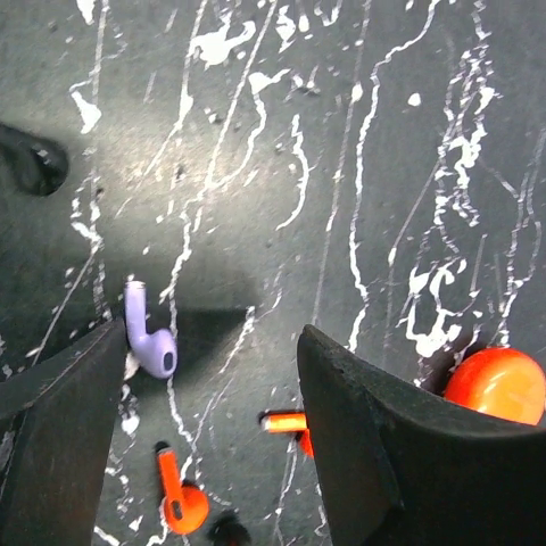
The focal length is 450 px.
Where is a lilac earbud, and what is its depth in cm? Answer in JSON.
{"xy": [156, 352], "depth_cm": 14.6}
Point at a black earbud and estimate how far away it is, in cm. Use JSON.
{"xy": [39, 159], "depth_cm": 12.3}
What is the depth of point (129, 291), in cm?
14.7
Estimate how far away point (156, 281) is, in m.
0.152
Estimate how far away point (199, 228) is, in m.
0.154
